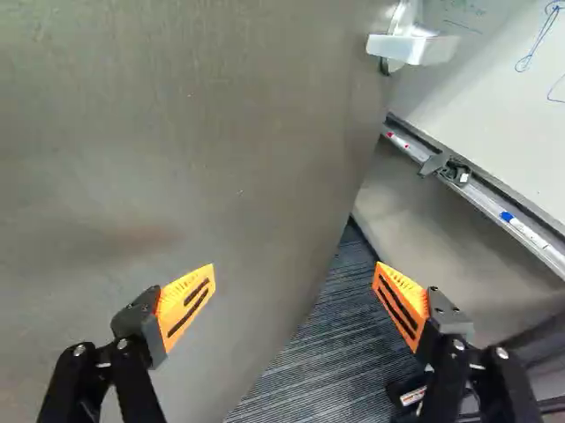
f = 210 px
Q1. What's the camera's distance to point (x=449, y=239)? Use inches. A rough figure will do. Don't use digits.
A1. Thirty-five inches.

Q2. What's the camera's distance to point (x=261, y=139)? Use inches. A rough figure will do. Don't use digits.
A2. Eight inches.

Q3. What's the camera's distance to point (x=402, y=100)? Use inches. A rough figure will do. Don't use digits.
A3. Thirty-four inches.

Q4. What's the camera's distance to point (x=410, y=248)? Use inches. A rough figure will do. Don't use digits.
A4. Forty-two inches.

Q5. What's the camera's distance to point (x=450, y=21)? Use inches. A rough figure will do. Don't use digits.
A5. Twenty-five inches.

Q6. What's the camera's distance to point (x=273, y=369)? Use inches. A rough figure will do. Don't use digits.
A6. Thirty-four inches.

